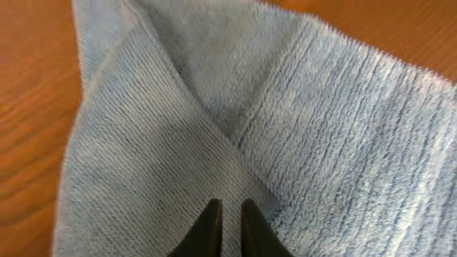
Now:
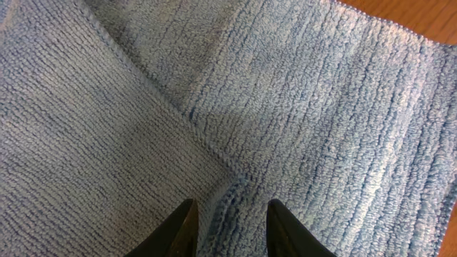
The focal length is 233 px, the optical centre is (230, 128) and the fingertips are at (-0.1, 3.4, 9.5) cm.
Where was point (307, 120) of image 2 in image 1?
[343, 155]
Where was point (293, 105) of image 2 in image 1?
[331, 140]
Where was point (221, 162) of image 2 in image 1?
[264, 188]
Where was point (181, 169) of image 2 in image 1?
[229, 191]
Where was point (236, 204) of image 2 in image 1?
[276, 227]
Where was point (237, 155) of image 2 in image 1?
[278, 183]
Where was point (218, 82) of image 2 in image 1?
[265, 117]
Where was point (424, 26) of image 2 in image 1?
out of view
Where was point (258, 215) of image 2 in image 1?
[294, 239]
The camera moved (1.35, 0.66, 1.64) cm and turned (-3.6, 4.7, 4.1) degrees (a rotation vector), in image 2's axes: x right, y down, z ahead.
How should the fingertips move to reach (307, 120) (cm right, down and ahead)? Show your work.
In image 1: (343, 155)
Lens distortion: small, but there's too little parallax to triangulate reliably
Depth by eye: about 11.7 cm
Right of the camera = (x - centre x) * depth / focal length = (307 - 230) * 11.7 / 233 = 3.9 cm
Down from the camera = (y - centre y) * depth / focal length = (120 - 128) * 11.7 / 233 = -0.4 cm
From the fingertips = (right, down, depth) - fingertips = (3.9, -0.4, 11.7) - (-0.1, 3.4, 9.5) = (4.0, -3.8, 2.2) cm
Would the fingertips close on that exact spot? no
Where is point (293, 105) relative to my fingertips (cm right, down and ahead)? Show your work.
In image 1: (331, 140)
Lens distortion: small
Corrected for the turn = (331, 140) rotated by (3.6, -4.7, -4.1) degrees = (309, 119)
Disparity in x = 309 - 293 = 16 px
Pixels from centre = 309 - 230 = 79 px
Depth = (focal length * move right - pixels from centre * move ahead) / disparity = (233 * 1.35 - 79 * 1.64) / 16 = (314.55 - 129.56) / 16 = 184.99 / 16 = 11.6 cm
Right of the camera = (x - centre x) * depth / focal length = (293 - 230) * 11.6 / 233 = 3.1 cm
Down from the camera = (y - centre y) * depth / focal length = (105 - 128) * 11.6 / 233 = -1.1 cm
From the fingertips = (right, down, depth) - fingertips = (3.1, -1.1, 11.6) - (-0.1, 3.4, 9.5) = (3.2, -4.5, 2.1) cm
Would the fingertips close on that exact spot? no
